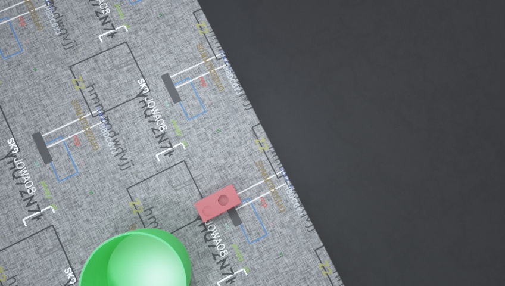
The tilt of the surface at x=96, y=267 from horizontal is 88°.
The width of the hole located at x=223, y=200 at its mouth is 2cm.
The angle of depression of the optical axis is 81°.
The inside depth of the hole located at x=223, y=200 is 1cm.
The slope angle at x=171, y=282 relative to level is 0°.
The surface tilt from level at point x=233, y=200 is 0°.
